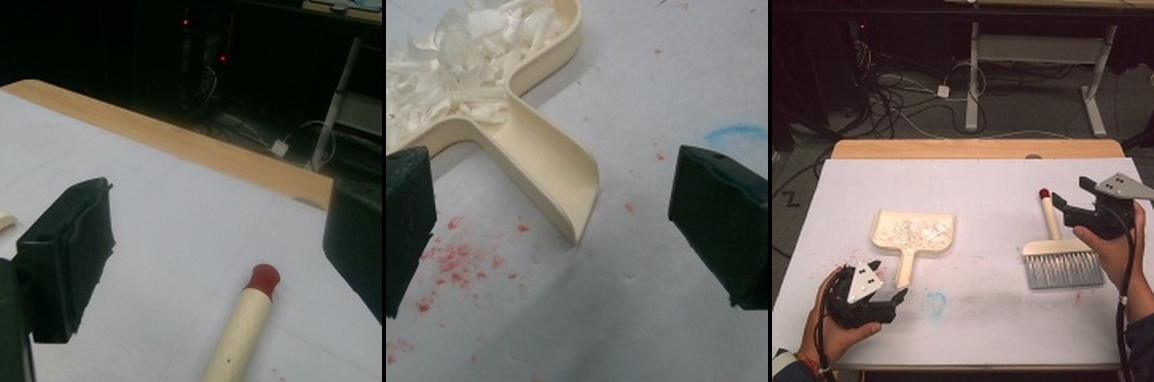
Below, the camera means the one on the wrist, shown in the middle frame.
Input: How distant is the white scraps at 453,64 from the point at 709,97? No need to be exact.
Output: 13 centimeters
Input: Of the point at 684,66 and the point at 688,226, which is a longer way from the camera?
Output: the point at 684,66
Input: Tell me the distance from the viewpoint to the point at 549,94. No need to be exact.
Output: 19 centimeters
Input: Measure the straight-line distance from the point at 688,226 to the point at 561,62. No need to be exact.
Output: 13 centimeters
